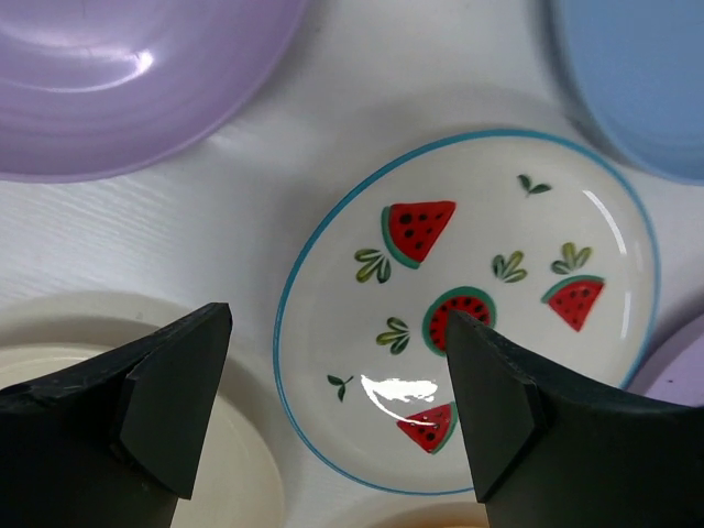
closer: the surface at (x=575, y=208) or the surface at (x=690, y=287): the surface at (x=575, y=208)
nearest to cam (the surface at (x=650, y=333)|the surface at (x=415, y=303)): the surface at (x=415, y=303)
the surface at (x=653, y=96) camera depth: 201 millimeters
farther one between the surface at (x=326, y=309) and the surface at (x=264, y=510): the surface at (x=264, y=510)
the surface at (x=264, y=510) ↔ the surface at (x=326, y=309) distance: 137 millimeters
